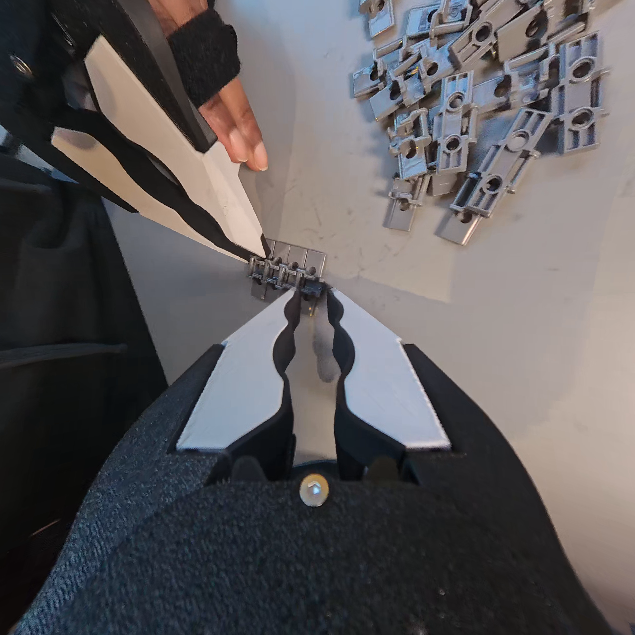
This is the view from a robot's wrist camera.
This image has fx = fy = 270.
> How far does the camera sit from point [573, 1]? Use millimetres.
91
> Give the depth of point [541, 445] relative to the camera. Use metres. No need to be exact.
0.12
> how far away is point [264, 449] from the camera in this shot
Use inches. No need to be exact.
3
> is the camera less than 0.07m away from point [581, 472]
No.
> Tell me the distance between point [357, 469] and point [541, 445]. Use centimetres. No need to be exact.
9
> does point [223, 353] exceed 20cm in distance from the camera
No.
